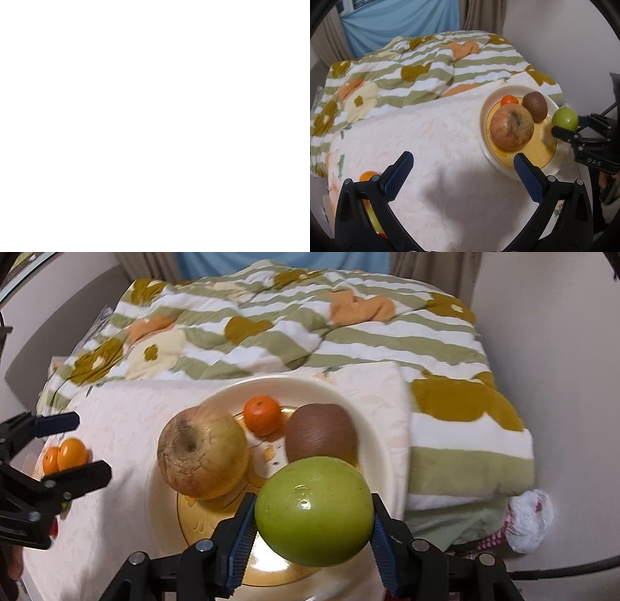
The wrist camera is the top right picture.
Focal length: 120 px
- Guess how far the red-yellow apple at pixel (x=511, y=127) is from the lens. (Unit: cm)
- 15.0 cm
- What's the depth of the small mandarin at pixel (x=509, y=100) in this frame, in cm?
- 21.2 cm
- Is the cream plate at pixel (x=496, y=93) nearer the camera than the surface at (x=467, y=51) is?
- yes
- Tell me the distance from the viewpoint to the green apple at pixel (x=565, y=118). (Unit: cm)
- 13.7 cm
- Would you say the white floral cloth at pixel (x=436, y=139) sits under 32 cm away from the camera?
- yes
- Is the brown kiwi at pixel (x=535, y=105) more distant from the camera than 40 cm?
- no
